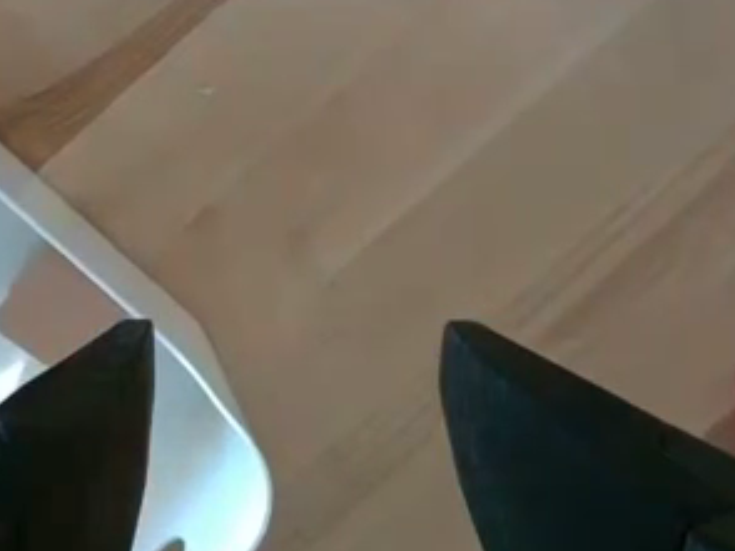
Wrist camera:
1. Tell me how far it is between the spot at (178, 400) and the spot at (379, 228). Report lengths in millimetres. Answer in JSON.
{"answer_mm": 87}
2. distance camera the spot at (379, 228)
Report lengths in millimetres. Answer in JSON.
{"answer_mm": 265}
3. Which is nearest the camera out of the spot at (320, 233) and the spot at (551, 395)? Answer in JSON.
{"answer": "spot at (551, 395)"}
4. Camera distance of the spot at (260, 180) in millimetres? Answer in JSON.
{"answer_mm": 252}
